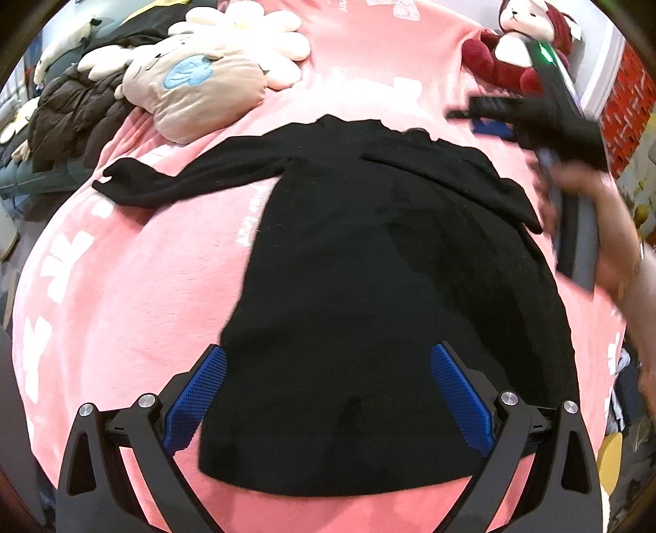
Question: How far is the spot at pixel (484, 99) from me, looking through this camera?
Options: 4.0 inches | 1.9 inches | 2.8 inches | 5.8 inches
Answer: 5.8 inches

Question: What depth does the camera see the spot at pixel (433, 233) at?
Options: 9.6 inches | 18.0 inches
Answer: 9.6 inches

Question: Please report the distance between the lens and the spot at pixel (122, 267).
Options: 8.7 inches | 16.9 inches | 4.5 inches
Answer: 8.7 inches

